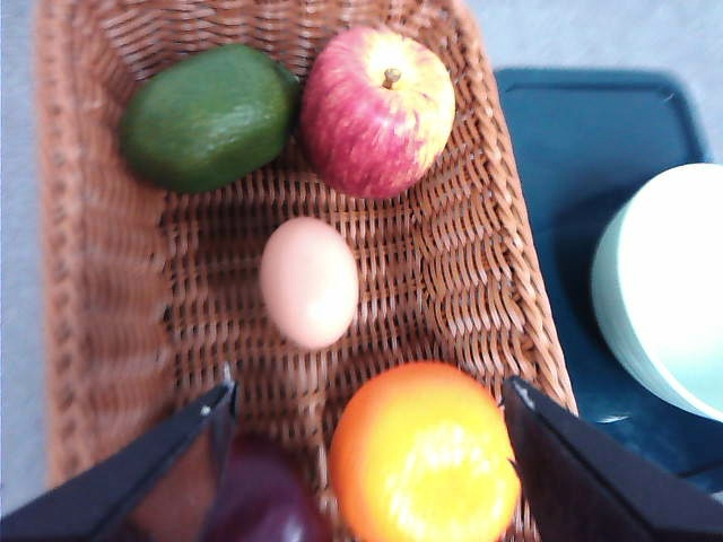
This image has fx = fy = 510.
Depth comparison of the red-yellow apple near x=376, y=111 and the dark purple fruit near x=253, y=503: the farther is the red-yellow apple.
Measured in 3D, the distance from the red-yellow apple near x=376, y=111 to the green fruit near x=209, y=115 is 69 millimeters.
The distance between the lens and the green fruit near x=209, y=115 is 211 millimeters.
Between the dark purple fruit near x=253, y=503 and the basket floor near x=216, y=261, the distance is 117 millimeters.
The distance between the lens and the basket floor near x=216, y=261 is 250 millimeters.
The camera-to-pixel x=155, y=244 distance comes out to 236 millimeters.
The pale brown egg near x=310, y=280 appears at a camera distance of 221 millimeters.
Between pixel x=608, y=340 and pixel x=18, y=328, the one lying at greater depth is pixel x=608, y=340.
